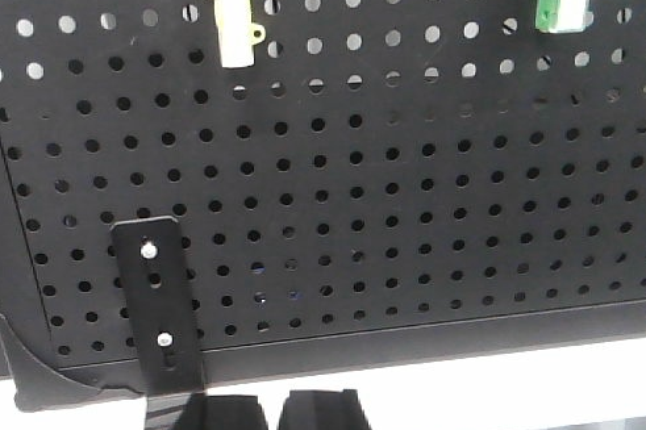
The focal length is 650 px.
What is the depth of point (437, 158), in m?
0.290
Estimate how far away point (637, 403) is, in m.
0.326
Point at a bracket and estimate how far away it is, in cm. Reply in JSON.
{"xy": [148, 245], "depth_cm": 29.3}
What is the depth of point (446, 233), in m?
0.306
